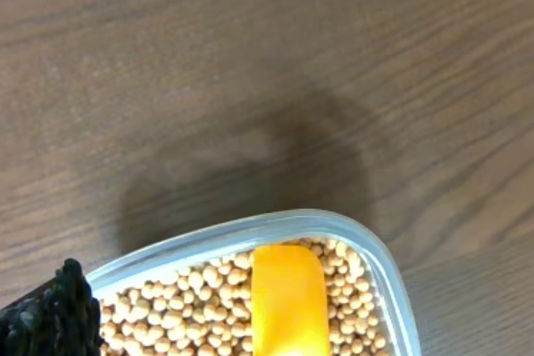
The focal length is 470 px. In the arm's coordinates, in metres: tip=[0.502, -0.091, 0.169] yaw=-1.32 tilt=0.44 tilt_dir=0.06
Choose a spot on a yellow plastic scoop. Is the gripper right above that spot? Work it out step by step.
Yellow plastic scoop: pixel (289, 276)
Spot straight below the gripper: (283, 187)
Offset right in the picture ≈ 0.000 m
Offset up in the picture ≈ -0.029 m
Picture right, in the arm's axes = (cos(yaw), sin(yaw)) = (cos(-1.32), sin(-1.32)) = (0.248, -0.969)
Picture up, in the arm's axes = (-sin(yaw), cos(yaw)) = (0.969, 0.248)
Move = offset right · picture right + offset up · picture up = 0.000 · (0.248, -0.969) + (-0.029) · (0.969, 0.248) = (-0.028, -0.007) m
Goal = tip + move = (0.502, -0.091) + (-0.028, -0.007) = (0.474, -0.098) m
Length of the move = √((-0.028)² + (-0.007)²) = 0.029 m
Lined up (within 0.02 m)? 0.029 ≥ 0.02, so no
